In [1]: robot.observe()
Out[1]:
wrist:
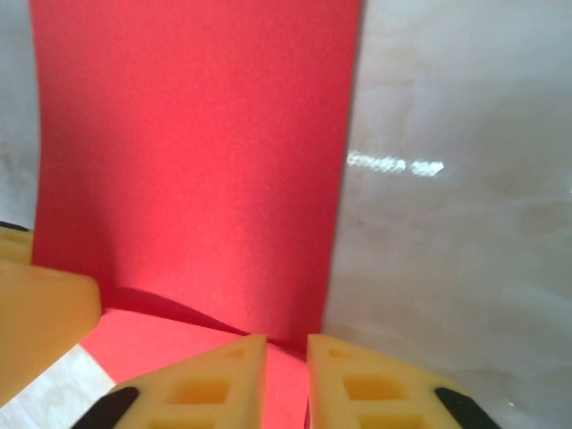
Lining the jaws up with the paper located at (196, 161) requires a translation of 27 millimetres to the left and 42 millimetres up.
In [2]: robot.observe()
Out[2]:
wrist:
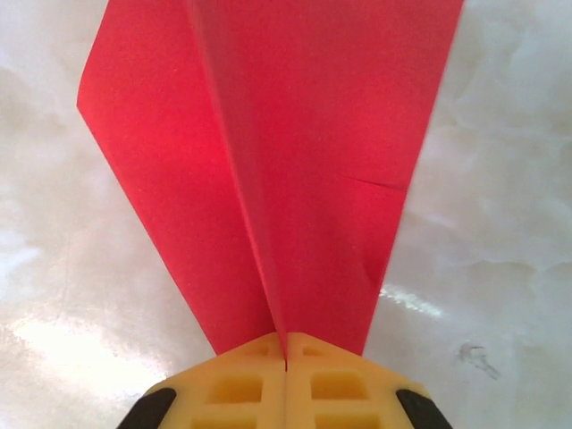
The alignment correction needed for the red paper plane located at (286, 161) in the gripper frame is 0 millimetres to the left and 44 millimetres up.
